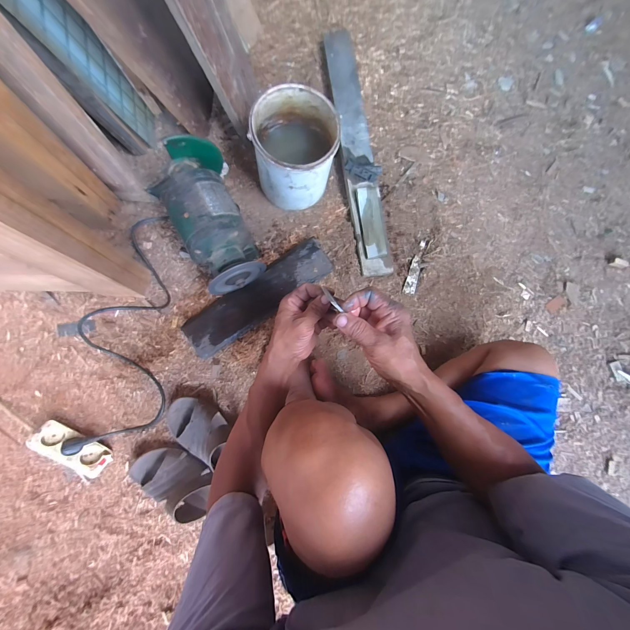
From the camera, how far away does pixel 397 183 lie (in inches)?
28.32

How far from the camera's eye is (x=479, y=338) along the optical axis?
680 mm

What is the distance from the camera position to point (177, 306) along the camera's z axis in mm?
654

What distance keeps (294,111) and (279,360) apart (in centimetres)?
55.3

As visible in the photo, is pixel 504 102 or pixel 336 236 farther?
pixel 504 102

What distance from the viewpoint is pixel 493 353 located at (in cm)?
54.0

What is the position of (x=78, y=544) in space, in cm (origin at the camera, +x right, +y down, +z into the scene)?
(-54.6, 52.8, 61.6)

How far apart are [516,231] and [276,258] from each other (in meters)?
0.655

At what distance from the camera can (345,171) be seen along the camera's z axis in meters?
0.689

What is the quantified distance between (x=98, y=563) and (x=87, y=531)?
7.2 centimetres

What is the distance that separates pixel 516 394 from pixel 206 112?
0.947 meters

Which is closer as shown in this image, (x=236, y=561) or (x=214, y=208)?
(x=236, y=561)

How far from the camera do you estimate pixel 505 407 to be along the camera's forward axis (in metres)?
0.483

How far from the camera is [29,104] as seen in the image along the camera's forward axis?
0.457 metres

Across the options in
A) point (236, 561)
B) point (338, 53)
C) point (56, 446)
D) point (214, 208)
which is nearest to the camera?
point (236, 561)

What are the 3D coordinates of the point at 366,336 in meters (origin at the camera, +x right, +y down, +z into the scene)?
(0.061, 0.025, 0.317)

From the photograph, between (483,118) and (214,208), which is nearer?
(214,208)

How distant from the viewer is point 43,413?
642mm

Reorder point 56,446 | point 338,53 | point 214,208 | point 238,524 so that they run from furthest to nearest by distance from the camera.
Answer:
point 338,53 → point 56,446 → point 214,208 → point 238,524

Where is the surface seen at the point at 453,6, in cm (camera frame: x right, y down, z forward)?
(40.7, -90.9, 78.9)

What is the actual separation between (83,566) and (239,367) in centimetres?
55.7

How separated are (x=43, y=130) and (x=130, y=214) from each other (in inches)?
8.52

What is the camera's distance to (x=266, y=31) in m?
0.742
